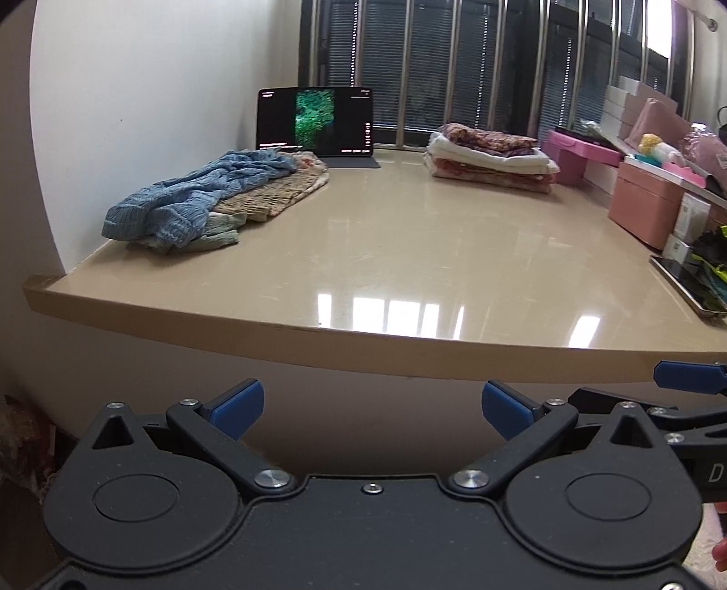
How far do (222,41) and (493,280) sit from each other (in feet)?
2.373

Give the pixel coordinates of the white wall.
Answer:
(159, 91)

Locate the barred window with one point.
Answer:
(455,68)

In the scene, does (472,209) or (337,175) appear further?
(337,175)

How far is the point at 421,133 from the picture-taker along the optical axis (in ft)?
2.994

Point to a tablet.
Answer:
(315, 121)

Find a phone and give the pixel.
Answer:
(686, 284)

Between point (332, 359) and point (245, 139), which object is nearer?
point (332, 359)

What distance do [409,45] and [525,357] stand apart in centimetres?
88.2

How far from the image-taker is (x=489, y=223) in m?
0.455

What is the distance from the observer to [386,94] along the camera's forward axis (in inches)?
34.13

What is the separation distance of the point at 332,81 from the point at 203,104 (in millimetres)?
478

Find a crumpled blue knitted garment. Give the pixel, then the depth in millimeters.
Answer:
(191,200), 345 millimeters

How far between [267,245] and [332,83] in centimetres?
78.5

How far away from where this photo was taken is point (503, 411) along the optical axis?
115 mm

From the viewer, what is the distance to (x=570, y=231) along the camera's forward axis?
0.466 metres

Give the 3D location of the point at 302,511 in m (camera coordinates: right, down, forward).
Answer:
(-0.012, 0.038, 0.050)

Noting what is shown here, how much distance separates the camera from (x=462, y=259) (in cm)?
35.2

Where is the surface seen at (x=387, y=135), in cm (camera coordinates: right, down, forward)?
(4.5, -48.7, 93.1)

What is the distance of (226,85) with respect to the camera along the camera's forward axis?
0.599 meters

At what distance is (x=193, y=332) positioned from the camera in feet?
0.842

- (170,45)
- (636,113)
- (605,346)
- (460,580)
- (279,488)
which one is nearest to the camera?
(460,580)

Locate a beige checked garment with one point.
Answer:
(268, 193)
